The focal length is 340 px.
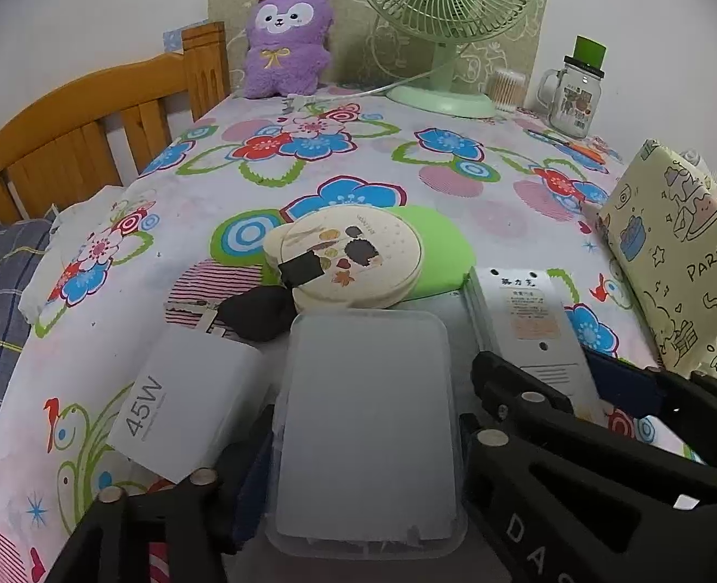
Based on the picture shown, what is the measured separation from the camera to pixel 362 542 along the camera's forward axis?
0.071 metres

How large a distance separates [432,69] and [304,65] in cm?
18.7

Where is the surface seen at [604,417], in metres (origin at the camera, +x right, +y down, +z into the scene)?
(0.098, 0.047, 0.100)

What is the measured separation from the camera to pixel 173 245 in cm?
19.3

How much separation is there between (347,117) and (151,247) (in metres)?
0.275

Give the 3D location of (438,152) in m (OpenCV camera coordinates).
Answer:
(0.076, -0.137, 0.300)

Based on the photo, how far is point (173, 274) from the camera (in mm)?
175

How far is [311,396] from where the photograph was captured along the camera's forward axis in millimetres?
99

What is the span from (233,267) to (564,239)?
0.748ft

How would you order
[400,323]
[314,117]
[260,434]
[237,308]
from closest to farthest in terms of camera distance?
1. [260,434]
2. [400,323]
3. [237,308]
4. [314,117]

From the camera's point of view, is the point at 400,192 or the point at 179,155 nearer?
the point at 400,192

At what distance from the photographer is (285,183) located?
0.802 feet

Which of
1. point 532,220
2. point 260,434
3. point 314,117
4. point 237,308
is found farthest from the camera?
point 314,117

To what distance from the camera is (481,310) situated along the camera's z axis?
14.0cm

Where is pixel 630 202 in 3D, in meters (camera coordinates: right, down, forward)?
(0.200, -0.073, 0.182)

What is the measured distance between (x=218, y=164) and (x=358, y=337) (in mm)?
246

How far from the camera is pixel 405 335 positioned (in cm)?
11.4

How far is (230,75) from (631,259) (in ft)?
2.104

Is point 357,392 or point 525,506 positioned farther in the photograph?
point 357,392

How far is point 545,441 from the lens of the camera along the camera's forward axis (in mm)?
67

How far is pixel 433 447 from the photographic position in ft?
0.288

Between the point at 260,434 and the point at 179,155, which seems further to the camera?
the point at 179,155

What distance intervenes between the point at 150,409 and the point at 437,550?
102 mm
